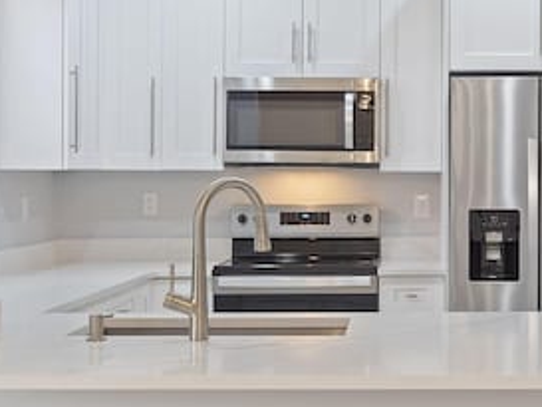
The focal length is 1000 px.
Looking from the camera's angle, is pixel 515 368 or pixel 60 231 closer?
pixel 515 368

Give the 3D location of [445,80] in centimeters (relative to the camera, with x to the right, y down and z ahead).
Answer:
(76, -53, 428)

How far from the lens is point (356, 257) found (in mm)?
4752

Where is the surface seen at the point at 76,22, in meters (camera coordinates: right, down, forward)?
(-0.80, -0.75, 4.27)

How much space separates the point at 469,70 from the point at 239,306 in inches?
55.3

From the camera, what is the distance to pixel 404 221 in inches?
190

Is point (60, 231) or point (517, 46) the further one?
point (60, 231)

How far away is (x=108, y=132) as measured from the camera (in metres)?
4.56

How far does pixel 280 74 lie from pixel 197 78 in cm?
37

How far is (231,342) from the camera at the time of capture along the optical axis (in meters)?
2.16

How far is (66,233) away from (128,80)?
2.86 feet

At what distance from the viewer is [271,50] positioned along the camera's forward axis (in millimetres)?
4470

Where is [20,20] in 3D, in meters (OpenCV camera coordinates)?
(-0.98, -0.73, 4.11)

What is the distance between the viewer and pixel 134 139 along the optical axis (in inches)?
179

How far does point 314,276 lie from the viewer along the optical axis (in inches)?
168

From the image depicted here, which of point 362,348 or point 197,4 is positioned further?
point 197,4

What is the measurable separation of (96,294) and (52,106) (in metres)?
0.96

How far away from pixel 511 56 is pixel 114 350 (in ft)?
8.78

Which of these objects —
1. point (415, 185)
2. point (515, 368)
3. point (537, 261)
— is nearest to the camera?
point (515, 368)

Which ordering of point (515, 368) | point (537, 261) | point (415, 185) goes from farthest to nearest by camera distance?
point (415, 185) → point (537, 261) → point (515, 368)

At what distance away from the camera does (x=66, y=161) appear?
4.22 meters

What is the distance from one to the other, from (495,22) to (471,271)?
1.07m

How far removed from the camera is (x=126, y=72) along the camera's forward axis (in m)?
4.54
